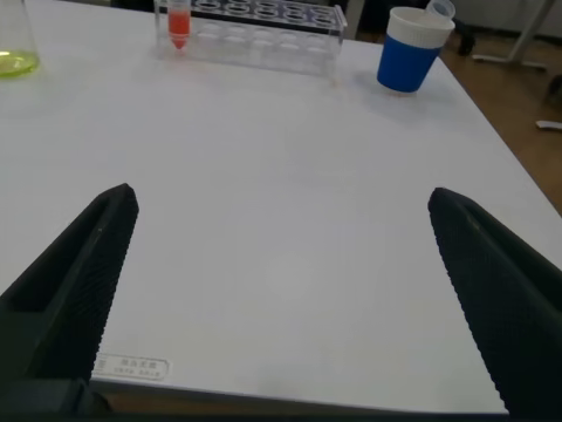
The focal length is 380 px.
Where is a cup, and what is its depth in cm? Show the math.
Position in the image: (419, 28)
Opposite edges: (386, 38), (439, 50)
Apparent size = sqrt((439 - 386)^2 + (50 - 38)^2) = 54 px
Physical size: about 6.6 cm
Distance from the camera = focal length * physical size / apparent size = 380 * 6.6 / 54 = 46.4 cm
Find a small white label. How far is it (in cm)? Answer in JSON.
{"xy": [138, 368], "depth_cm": 21.8}
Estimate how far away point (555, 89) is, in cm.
246.9
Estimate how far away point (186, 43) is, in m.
0.516
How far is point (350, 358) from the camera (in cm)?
23.8
